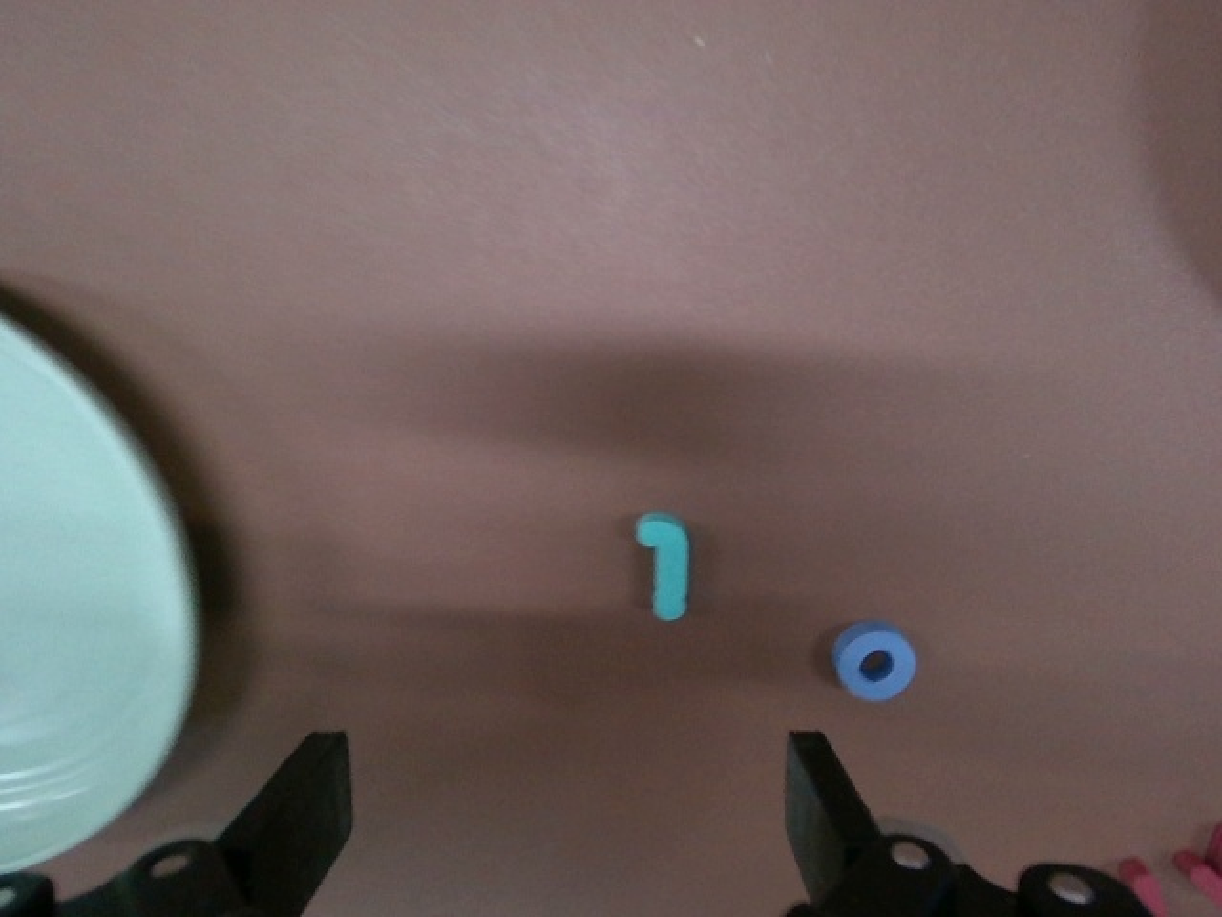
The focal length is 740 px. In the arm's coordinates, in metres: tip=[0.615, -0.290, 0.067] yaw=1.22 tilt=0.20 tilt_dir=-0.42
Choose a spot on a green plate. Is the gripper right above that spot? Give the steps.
Green plate: pixel (96, 572)
Going straight down, the gripper lands at: (587, 595)
Error right in the picture ≈ -0.152 m
Error up in the picture ≈ 0.014 m
Picture right, in the arm's axes = (cos(yaw), sin(yaw)) = (cos(1.22), sin(1.22)) = (0.344, 0.939)
Picture up, in the arm's axes = (-sin(yaw), cos(yaw)) = (-0.939, 0.344)
Move = error right × picture right + error up × picture up = -0.152 × (0.344, 0.939) + 0.014 × (-0.939, 0.344) = (-0.065, -0.138) m
New position = tip + move = (0.615, -0.290) + (-0.065, -0.138) = (0.550, -0.428) m
Distance to move = √((-0.065)² + (-0.138)²) = 0.153 m
Lined up (within 0.02 m)? 0.153 ≥ 0.02, so no
